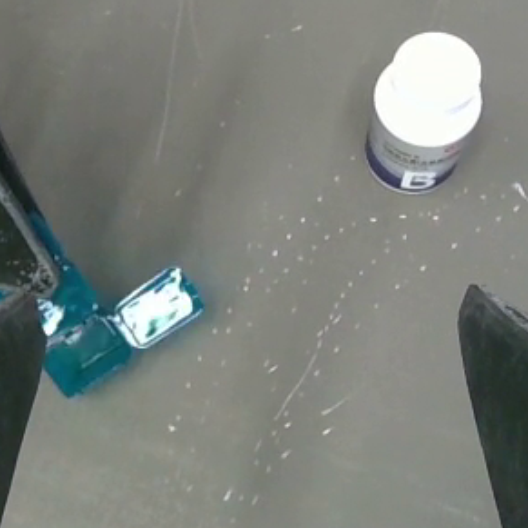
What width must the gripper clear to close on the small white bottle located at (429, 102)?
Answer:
1.9 inches
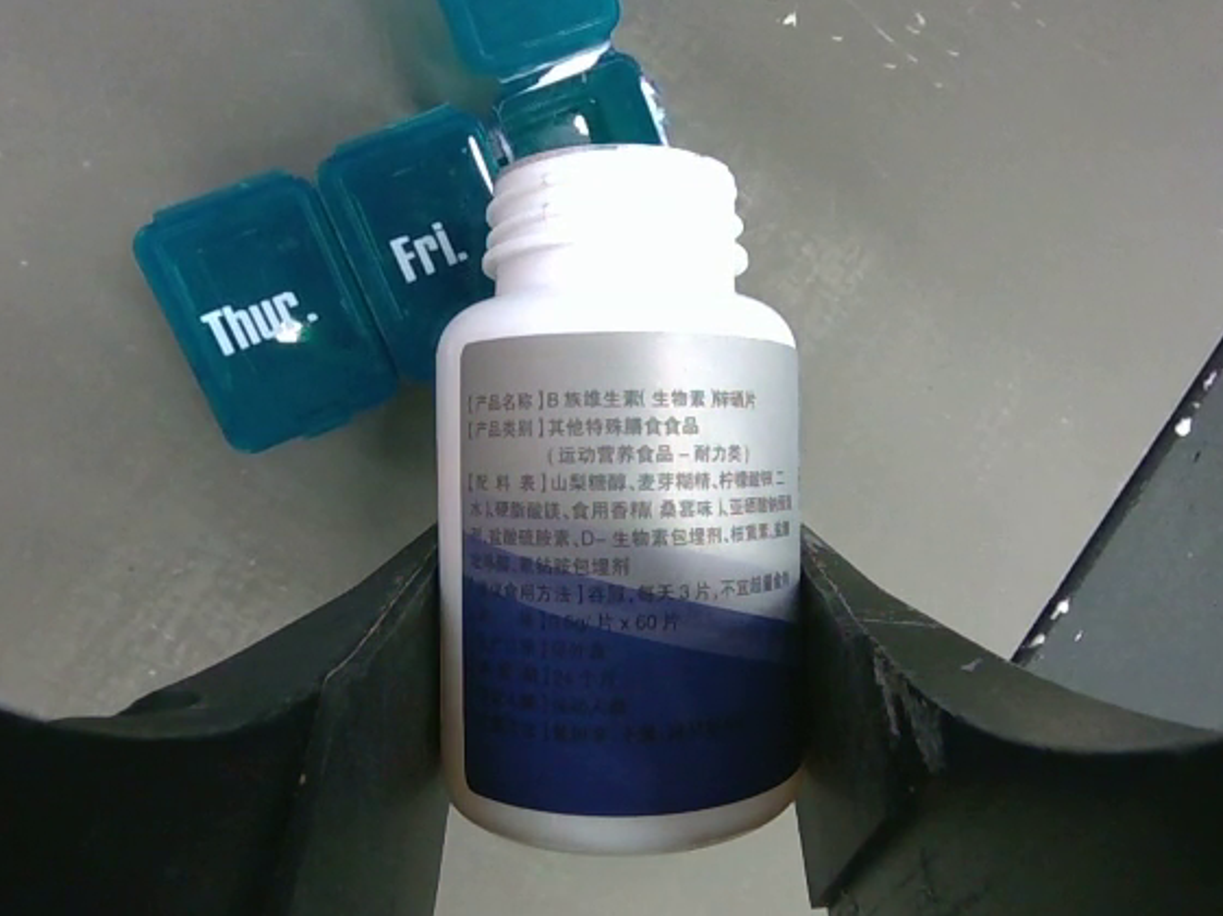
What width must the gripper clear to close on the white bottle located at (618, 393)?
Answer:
1.8 inches
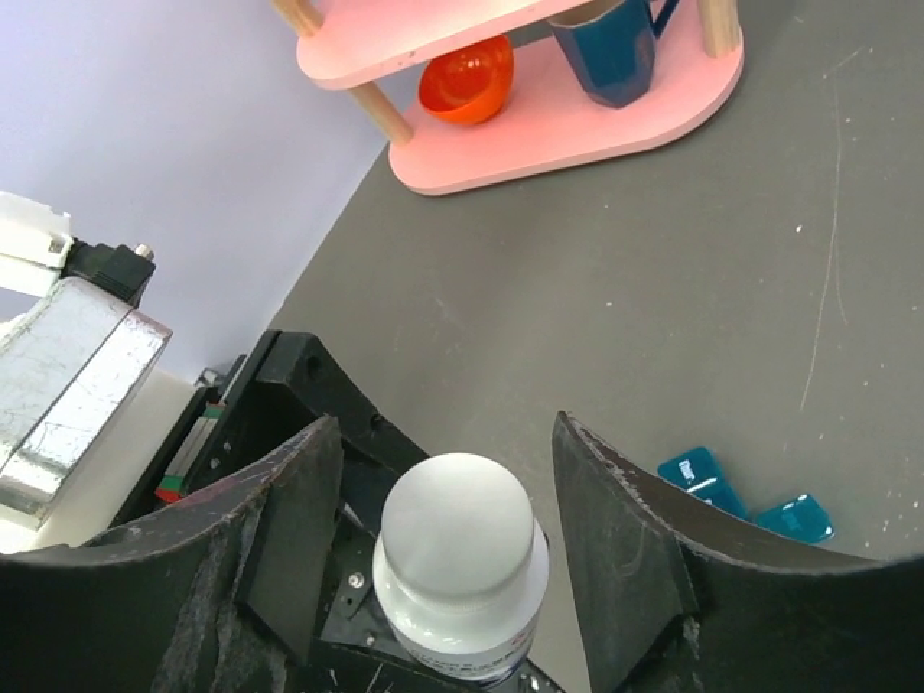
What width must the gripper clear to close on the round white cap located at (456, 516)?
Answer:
1.5 inches
